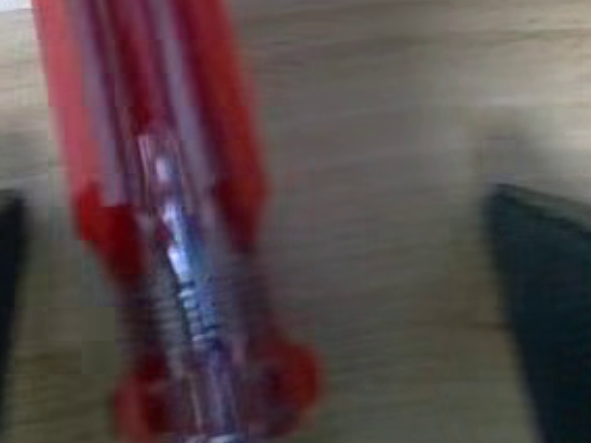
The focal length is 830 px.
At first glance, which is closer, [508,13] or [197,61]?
[197,61]

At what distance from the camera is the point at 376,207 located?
111 millimetres

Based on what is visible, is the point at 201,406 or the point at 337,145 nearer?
the point at 201,406

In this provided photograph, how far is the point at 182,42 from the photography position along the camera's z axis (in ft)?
0.30

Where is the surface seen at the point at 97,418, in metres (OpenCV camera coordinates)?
(-0.024, 0.024, 0.098)

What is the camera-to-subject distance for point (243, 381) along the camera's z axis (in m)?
0.09

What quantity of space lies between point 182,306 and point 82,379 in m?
0.02

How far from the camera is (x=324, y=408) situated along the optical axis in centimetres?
10.4

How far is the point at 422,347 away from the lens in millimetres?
107

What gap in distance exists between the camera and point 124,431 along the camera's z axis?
0.301 feet

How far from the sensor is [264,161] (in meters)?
0.11

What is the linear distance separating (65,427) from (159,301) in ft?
0.07

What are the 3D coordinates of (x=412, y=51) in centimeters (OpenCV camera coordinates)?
(1.6, -2.4, 11.6)

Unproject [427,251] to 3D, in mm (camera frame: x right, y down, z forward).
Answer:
(17, 4, 110)

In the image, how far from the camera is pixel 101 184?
0.10 m

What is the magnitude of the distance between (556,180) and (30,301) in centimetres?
7.1

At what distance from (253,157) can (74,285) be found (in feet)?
0.10

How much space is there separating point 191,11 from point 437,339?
5.1 cm

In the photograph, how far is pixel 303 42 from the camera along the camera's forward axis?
0.377ft

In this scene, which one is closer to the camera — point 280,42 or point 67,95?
point 67,95
